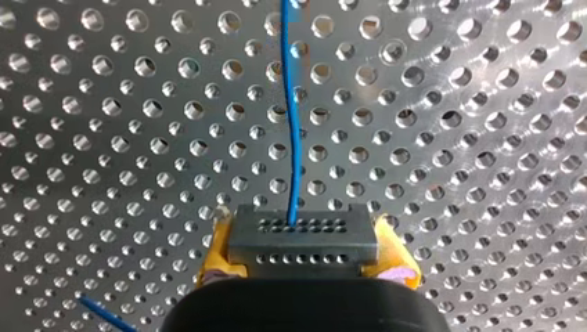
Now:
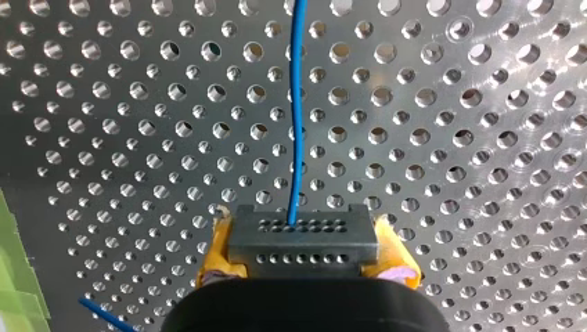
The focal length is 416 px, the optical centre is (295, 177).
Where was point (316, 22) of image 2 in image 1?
[251, 41]
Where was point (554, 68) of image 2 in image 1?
[485, 90]
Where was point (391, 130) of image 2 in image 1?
[330, 148]
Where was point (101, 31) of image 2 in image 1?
[30, 43]
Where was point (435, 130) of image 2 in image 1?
[373, 149]
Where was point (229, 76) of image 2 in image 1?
[165, 92]
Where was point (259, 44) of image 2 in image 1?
[195, 61]
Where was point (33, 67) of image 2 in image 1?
out of view
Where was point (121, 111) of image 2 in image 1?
[54, 125]
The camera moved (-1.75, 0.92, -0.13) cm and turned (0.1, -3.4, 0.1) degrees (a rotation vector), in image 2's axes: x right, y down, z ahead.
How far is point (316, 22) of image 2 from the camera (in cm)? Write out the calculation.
In image 1: (251, 41)
Lens distortion: small
With the camera's turn undone = (251, 41) rotated by (-0.1, 3.4, -0.1) degrees = (276, 42)
Disparity in x = 276 - 316 = -40 px
Pixels from centre = 276 - 295 = -19 px
Depth = (focal length · move right - pixels from centre · move ahead) / disparity = (416 · (-1.75) - (-19) · (-0.13)) / (-40) = (-728 - 2.47) / (-40) = -730.47 / (-40) = 18.3 cm
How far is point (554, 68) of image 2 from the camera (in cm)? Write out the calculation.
In image 1: (485, 90)
Lens distortion: small
With the camera's turn undone = (485, 90) rotated by (-0.1, 3.4, -0.1) degrees = (515, 88)
Disparity in x = 515 - 554 = -39 px
Pixels from centre = 515 - 295 = 220 px
Depth = (focal length · move right - pixels from centre · move ahead) / disparity = (416 · (-1.75) - 220 · (-0.13)) / (-39) = (-728 - (-28.6)) / (-39) = -699.4 / (-39) = 17.9 cm
